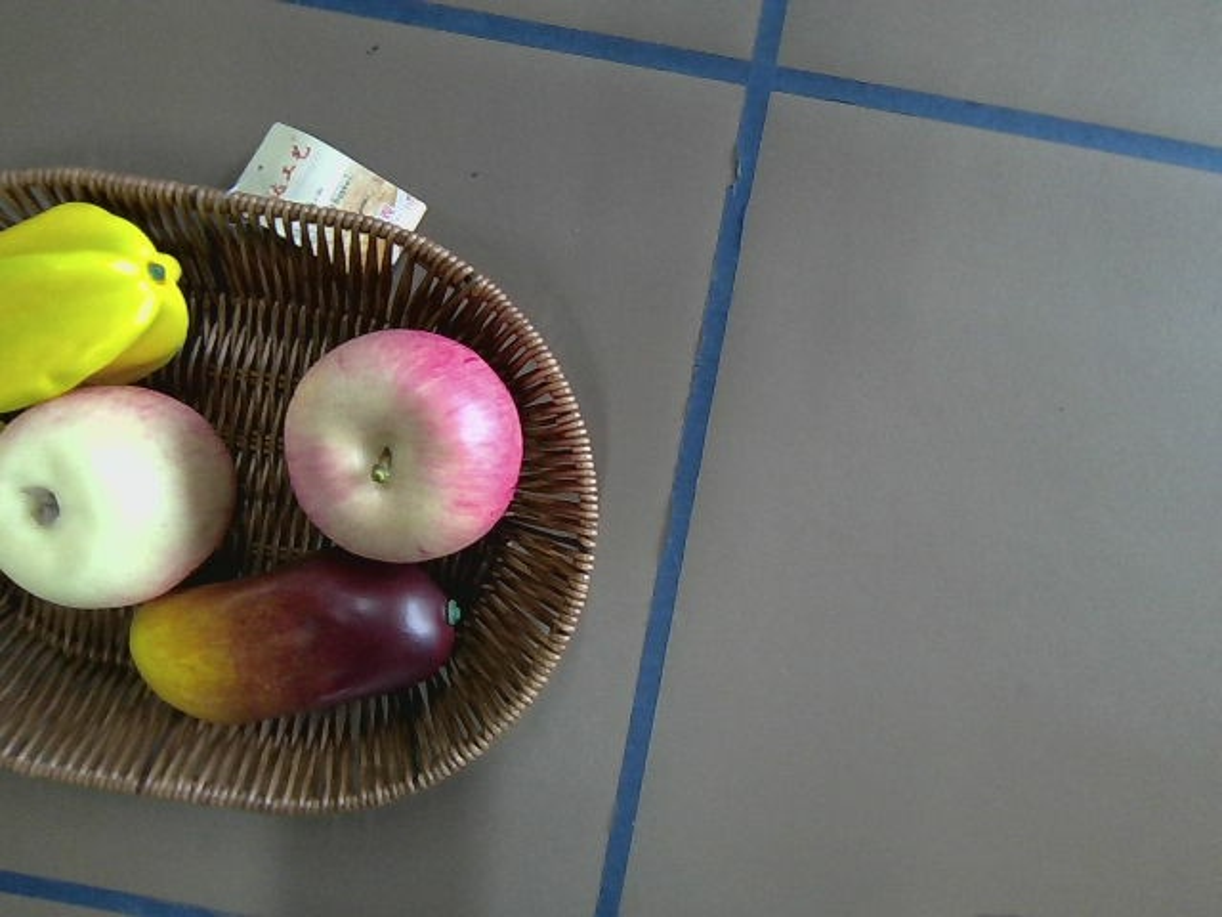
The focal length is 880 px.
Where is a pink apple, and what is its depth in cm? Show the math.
Pixel: (401, 421)
Edges: (285, 445), (522, 445)
Apparent span = 522 − 285 = 237 px
Physical span ≈ 7.8 cm
Depth = focal length × physical span ÷ apparent span = 880 × 7.8 ÷ 237 = 29.0 cm
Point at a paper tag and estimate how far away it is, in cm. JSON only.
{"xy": [294, 167], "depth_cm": 35.7}
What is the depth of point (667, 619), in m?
0.376
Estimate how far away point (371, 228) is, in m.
0.321
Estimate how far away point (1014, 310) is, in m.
0.366
